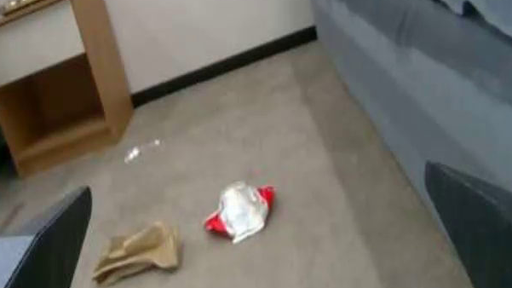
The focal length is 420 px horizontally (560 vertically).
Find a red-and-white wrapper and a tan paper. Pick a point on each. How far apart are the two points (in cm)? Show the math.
Red-and-white wrapper: pixel (239, 213), depth ≈ 85.4 cm
Tan paper: pixel (139, 252), depth ≈ 84.5 cm
Offset across the image ≈ 21.1 cm
Depth offset = 85.4 − 84.5 = 0.9 cm
Total distance = √(offset across the image² + depth offset²) = √(21.1² + 0.9²) = 21.1 cm
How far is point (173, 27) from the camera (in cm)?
175.4
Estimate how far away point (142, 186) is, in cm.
119.4
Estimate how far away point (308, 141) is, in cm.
108.3
